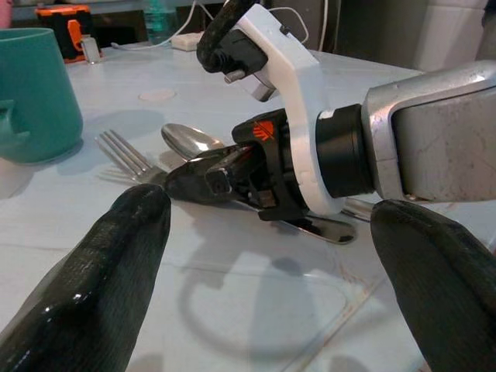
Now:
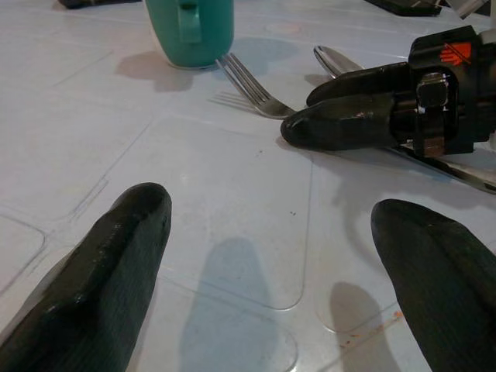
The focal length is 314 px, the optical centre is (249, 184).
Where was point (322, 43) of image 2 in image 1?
[194, 108]
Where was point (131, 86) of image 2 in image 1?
out of view
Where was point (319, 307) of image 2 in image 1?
out of view
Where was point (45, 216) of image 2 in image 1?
out of view
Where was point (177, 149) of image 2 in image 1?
out of view
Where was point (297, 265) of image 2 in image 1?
out of view
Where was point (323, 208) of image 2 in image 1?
hidden
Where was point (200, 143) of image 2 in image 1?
[10, 270]
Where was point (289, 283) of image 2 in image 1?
out of view
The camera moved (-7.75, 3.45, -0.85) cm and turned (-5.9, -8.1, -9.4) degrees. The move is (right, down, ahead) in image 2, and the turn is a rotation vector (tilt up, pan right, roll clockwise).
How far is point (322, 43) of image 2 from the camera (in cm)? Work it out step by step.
Match in image 1: (194, 108)
Lens distortion: small
Without the rotation = (194, 108) rotated by (5.9, 8.1, 9.4) degrees = (254, 69)
Disparity in x = 254 - 322 = -68 px
Pixels from centre = 254 - 249 = 5 px
Depth = (focal length * move right - pixels from centre * move ahead) / disparity = (314 * (-7.75) - 5 * (-0.85)) / (-68) = (-2433.5 - (-4.25)) / (-68) = -2429.25 / (-68) = 35.7 cm
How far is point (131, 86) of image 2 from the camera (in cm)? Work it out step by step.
Match in image 1: out of view, so can't triangulate
Estimated depth ~ 25.7 cm
